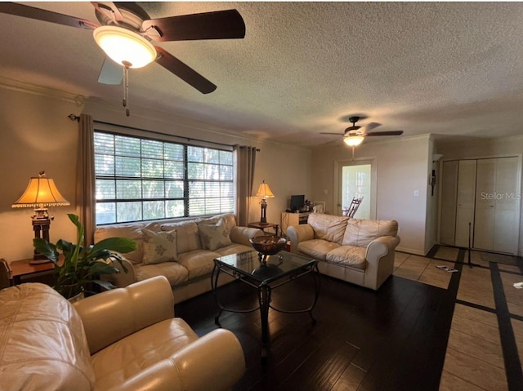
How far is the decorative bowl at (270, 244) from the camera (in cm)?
232.6
